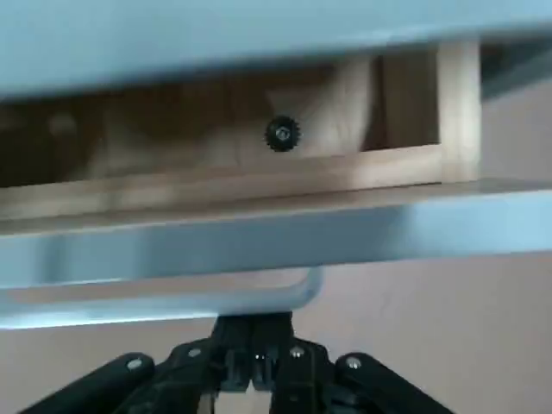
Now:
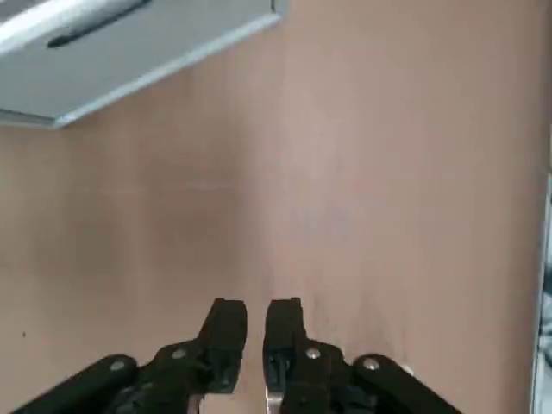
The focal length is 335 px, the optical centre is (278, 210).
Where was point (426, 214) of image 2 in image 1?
[459, 393]
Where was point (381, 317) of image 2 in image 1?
out of view
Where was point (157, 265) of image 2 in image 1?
[154, 339]
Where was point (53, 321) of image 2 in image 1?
[27, 353]
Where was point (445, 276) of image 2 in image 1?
out of view
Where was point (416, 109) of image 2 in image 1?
[489, 281]
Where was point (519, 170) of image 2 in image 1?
out of view
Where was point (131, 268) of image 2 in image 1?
[126, 332]
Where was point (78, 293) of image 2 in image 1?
[62, 336]
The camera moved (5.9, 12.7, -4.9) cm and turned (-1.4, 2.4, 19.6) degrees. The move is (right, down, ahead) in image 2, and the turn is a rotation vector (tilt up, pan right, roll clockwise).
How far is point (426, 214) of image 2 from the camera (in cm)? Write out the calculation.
Match in image 1: (459, 393)
Lens distortion: small
Corrected for the turn = (459, 393) rotated by (1.4, -2.4, -19.6) degrees = (487, 312)
Shift in y = 312 - 214 = 98 px
Pixels from centre = 312 - 210 = 102 px
Depth = (focal length × move down - pixels from centre × move ahead) / shift = (335 × 12.7 - 102 × (-4.9)) / 98 = (4254.5 - (-499.8)) / 98 = 4754.3 / 98 = 48.5 cm
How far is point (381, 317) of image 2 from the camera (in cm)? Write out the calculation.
Match in image 1: out of view, so can't triangulate
Estimated depth ≈ 50.1 cm
